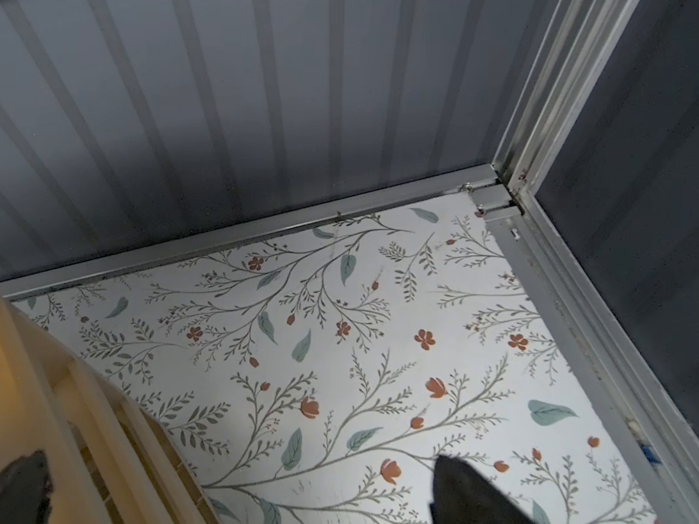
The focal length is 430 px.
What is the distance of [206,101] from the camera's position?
1.147 ft

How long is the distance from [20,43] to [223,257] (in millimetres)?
256

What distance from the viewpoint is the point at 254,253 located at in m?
0.45

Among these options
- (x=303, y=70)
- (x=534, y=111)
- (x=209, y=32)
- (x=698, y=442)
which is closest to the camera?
(x=209, y=32)

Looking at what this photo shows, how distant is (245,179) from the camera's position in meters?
0.43

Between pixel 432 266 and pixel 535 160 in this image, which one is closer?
pixel 432 266

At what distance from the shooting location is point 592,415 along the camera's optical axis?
390mm

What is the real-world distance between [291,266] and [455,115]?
0.713ft

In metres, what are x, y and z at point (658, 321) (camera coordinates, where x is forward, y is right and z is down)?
(0.434, 0.245, 0.044)

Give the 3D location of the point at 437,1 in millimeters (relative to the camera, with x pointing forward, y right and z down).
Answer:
(358, 66, -192)

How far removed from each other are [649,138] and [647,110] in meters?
0.02

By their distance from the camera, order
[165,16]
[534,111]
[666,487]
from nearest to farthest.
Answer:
[165,16]
[666,487]
[534,111]

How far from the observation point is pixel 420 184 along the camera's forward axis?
50.5 cm

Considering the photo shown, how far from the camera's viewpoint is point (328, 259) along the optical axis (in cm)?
44.9

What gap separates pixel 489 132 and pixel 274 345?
1.020 feet

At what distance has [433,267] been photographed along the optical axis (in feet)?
1.47

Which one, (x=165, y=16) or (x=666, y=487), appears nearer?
(x=165, y=16)

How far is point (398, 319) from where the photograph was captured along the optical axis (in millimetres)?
421

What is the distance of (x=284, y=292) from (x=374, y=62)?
0.701ft

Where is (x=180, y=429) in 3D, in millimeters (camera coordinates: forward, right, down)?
(361, -148, 138)

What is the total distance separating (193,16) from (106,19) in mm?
62

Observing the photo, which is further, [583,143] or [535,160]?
[535,160]

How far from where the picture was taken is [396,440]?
14.63 inches
